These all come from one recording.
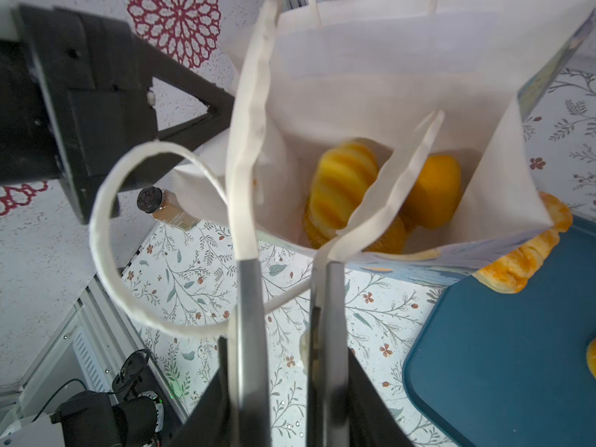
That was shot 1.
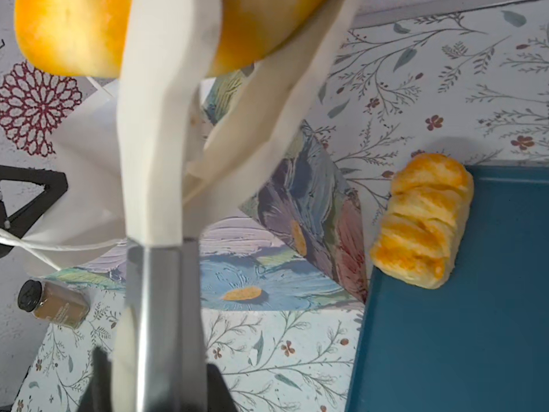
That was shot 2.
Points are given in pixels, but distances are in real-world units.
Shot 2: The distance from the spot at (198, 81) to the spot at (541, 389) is 37.5 cm.
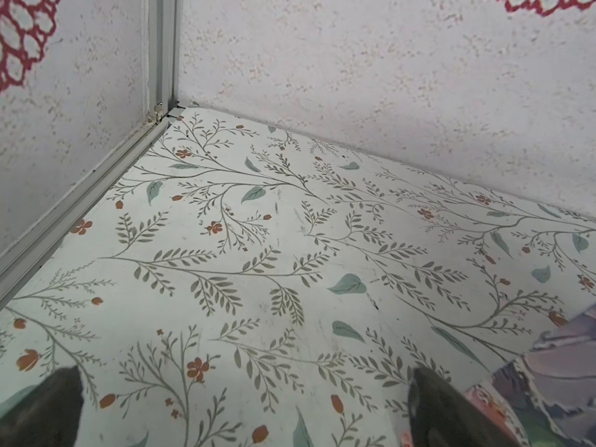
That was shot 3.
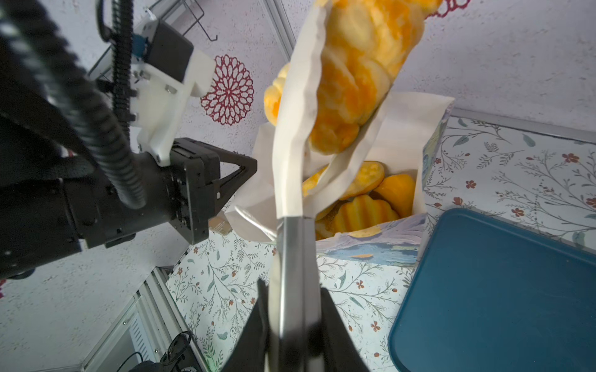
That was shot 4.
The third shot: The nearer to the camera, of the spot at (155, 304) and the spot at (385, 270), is the spot at (155, 304).
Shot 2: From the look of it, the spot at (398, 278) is 40.4 cm from the camera.
